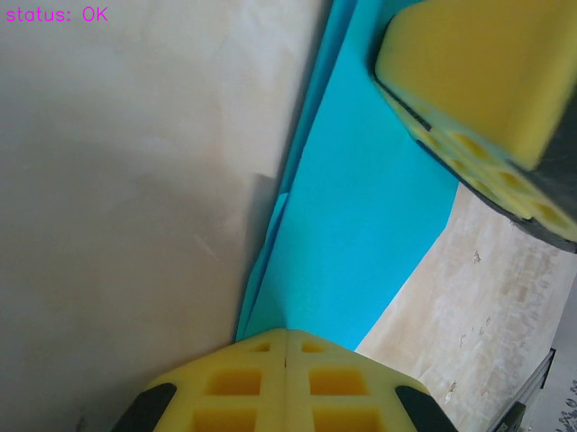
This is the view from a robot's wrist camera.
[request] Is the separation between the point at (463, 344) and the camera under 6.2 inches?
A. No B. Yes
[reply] A
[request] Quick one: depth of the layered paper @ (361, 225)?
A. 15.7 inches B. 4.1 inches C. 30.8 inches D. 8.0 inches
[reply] B
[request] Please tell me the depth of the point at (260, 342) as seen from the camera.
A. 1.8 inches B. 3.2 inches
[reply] B
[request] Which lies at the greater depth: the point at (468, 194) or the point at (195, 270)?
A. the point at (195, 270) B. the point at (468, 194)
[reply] B
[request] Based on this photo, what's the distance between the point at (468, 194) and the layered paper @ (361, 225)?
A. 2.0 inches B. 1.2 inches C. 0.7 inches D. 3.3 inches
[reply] D
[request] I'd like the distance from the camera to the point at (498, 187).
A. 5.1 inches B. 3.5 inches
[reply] B
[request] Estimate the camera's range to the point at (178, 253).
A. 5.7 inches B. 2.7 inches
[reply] B
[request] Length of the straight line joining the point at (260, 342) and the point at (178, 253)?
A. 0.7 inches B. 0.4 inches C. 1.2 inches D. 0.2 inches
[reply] C
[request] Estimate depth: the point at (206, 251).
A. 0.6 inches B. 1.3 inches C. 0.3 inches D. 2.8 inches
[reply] D
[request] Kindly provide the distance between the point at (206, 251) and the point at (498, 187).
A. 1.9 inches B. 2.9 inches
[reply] B
